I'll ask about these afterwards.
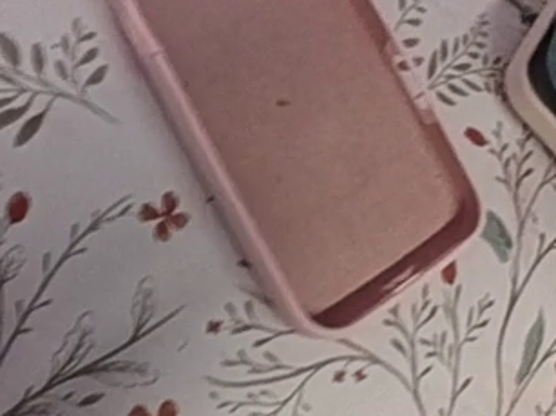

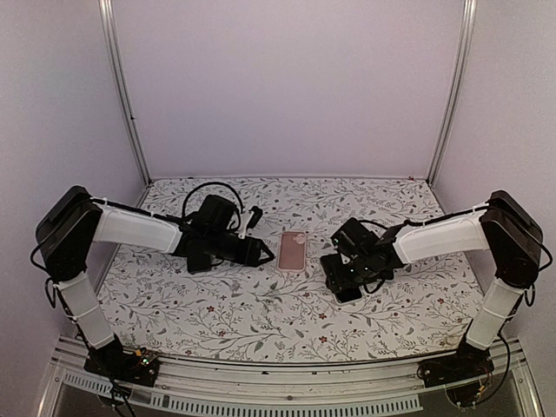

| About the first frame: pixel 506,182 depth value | 21 centimeters |
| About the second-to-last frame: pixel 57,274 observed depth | 15 centimeters |
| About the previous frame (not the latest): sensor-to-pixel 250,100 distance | 17 centimeters |
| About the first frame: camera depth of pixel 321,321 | 17 centimeters |
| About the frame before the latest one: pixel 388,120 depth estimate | 19 centimeters |
